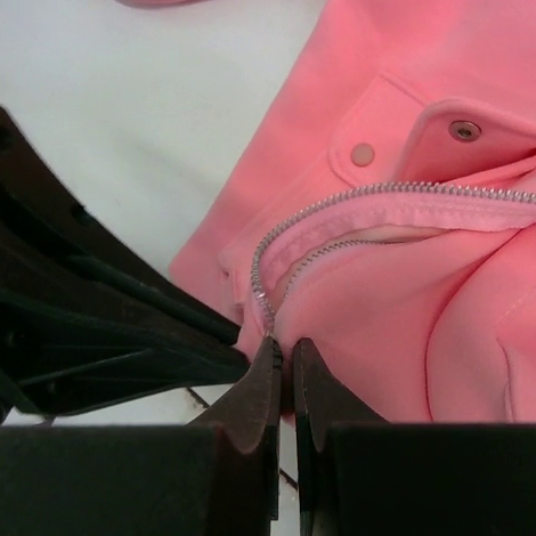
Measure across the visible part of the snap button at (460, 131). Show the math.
True size: about 1.4 cm
Opposite edges: (449, 131), (480, 131)
Size in pixels = 480 - 449 = 31 px
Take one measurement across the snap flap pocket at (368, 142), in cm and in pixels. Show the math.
True size: about 7.3 cm
Opposite edges: (348, 184), (400, 81)
Size in pixels = sqrt((400 - 348)^2 + (184 - 81)^2) = 115 px
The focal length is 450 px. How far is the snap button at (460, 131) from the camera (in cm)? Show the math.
Depth = focal length * true size / size in pixels = 450 * 1.4 / 31 = 20.3 cm
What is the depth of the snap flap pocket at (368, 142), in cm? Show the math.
Depth = focal length * true size / size in pixels = 450 * 7.3 / 115 = 28.6 cm
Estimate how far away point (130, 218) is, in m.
0.393
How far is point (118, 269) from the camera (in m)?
0.154
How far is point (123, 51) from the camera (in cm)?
41.4
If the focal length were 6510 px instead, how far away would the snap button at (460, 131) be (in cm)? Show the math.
Depth = focal length * true size / size in pixels = 6510 * 1.4 / 31 = 294.0 cm
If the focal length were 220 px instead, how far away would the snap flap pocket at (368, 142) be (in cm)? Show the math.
Depth = focal length * true size / size in pixels = 220 * 7.3 / 115 = 14.0 cm
